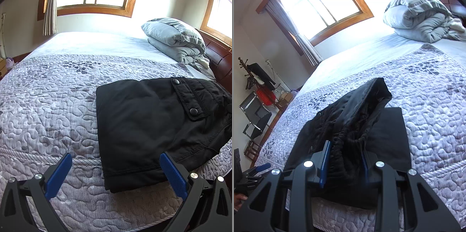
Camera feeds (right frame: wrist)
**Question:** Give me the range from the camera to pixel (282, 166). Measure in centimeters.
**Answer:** Approx. 37.0 centimeters

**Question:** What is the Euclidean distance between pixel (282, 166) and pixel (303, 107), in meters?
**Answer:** Approx. 0.401 meters

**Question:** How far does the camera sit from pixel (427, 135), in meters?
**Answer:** Approx. 0.205 meters

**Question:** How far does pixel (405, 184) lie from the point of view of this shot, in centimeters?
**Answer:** Approx. 6.3 centimeters

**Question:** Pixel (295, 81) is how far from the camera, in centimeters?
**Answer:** Approx. 240.2 centimeters

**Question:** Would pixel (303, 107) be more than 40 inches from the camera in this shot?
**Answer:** No

